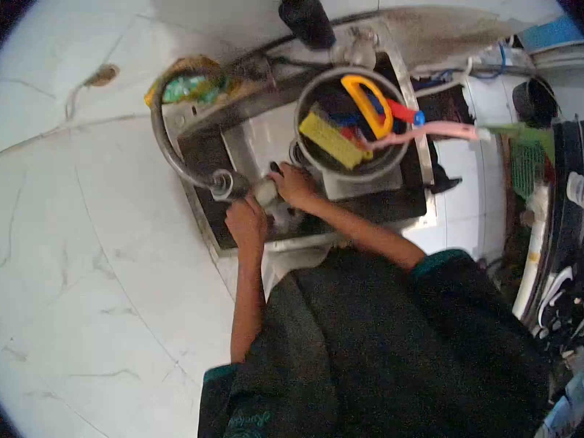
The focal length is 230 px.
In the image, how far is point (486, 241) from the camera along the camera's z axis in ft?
3.182

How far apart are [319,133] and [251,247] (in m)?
0.238

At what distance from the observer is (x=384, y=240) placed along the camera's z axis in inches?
12.69

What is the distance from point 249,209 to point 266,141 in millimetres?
334

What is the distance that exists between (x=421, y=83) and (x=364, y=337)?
121.4 centimetres

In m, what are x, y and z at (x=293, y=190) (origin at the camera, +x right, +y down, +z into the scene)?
(0.003, -0.056, 0.431)

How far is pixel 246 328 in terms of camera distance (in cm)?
36.6

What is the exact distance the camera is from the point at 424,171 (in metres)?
0.387

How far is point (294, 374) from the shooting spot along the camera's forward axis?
0.908 ft

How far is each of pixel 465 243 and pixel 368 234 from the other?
122.4cm

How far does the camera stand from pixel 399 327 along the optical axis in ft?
0.904

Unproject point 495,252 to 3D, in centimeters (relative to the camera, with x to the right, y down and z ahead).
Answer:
(124.8, 19.3, 93.3)

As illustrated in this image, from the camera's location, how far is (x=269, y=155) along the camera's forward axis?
0.685 meters

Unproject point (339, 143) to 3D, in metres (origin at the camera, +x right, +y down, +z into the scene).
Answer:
(0.083, -0.133, 0.374)

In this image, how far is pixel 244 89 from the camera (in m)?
0.426

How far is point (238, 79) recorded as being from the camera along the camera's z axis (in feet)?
1.380

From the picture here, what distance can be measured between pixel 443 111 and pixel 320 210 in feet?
3.175
